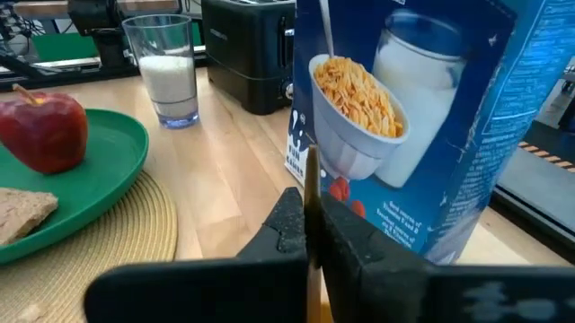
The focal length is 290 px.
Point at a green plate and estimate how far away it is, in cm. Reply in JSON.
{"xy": [88, 187], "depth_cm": 30.7}
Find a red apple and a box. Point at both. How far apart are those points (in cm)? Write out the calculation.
Red apple: at (42, 117), depth ≈ 28.6 cm
Box: at (416, 107), depth ≈ 16.4 cm
Difference in the image plane ≈ 31.2 cm
Depth difference = 28.6 - 16.4 = 12.2 cm
Straight-line distance = sqrt(difference in the image plane^2 + depth difference^2) = sqrt(31.2^2 + 12.2^2) = 33.5 cm
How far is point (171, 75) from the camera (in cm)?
38.9
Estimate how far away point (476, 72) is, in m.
0.129
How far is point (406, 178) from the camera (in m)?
0.183
